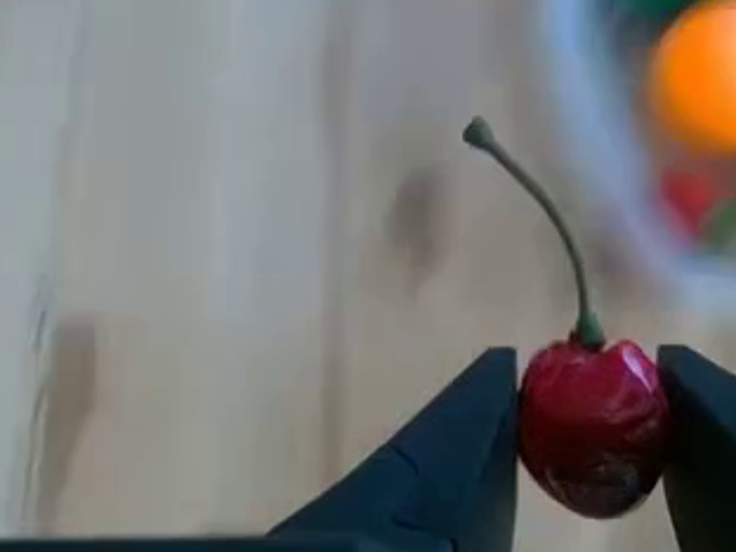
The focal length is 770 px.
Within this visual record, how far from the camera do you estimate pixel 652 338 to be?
0.910 ft

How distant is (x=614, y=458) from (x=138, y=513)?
20.5cm

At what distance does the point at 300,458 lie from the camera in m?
0.27

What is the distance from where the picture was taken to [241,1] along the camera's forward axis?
28.3 cm

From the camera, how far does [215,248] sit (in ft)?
0.89

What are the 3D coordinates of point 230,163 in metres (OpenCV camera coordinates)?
(-0.046, -0.039, 0.276)

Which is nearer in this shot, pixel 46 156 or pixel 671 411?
pixel 671 411

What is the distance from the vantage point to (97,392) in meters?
0.27

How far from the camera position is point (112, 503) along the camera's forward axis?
261mm

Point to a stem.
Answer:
(576, 270)

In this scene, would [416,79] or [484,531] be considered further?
[416,79]

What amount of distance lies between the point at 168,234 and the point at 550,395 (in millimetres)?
201

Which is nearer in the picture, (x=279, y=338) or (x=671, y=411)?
(x=671, y=411)

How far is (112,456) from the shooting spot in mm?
263

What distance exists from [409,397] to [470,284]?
0.149ft

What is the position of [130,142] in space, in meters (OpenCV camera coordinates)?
(-0.078, -0.045, 0.274)

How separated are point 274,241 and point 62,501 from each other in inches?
4.05

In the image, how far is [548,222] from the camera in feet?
0.92
